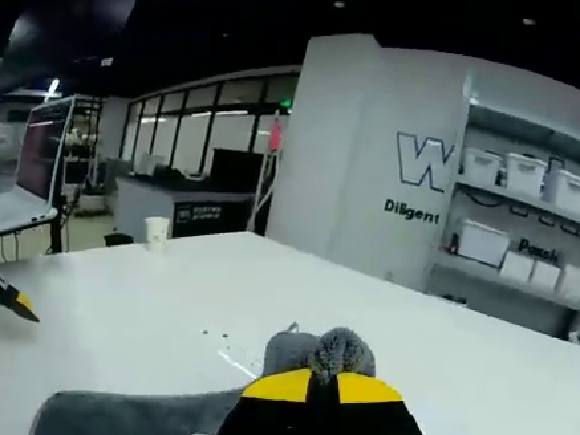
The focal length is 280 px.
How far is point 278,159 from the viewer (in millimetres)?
2649

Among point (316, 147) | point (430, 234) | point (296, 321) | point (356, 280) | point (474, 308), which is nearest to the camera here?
point (296, 321)

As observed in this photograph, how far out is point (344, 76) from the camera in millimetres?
2435

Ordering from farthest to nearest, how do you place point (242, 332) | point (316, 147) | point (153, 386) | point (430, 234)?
point (316, 147) > point (430, 234) > point (242, 332) > point (153, 386)

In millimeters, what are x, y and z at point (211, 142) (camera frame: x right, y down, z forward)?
(-1240, -1193, 4220)

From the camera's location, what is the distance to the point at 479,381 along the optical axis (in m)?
0.347

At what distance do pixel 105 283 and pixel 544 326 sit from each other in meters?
2.806

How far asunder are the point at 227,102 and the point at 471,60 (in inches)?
133.68

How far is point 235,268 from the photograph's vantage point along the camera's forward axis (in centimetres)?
71.9

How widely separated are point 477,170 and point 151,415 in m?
2.081

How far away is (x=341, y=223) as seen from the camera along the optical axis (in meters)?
2.586

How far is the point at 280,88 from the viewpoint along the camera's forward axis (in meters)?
3.538

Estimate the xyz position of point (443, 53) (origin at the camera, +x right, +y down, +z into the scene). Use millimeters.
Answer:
(1394, -1602, 2038)

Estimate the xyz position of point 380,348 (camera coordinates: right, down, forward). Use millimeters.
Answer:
(161, 234, 448)

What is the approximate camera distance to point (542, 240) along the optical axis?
163.4cm

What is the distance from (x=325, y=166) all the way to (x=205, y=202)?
1126mm

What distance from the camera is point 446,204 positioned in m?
1.598

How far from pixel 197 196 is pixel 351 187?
1.364 m

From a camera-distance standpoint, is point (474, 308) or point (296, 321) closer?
point (296, 321)

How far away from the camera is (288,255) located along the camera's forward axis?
3.036 ft

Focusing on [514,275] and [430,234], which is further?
[430,234]

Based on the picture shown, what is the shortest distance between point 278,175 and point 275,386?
2701mm

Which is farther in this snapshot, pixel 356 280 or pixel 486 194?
pixel 486 194
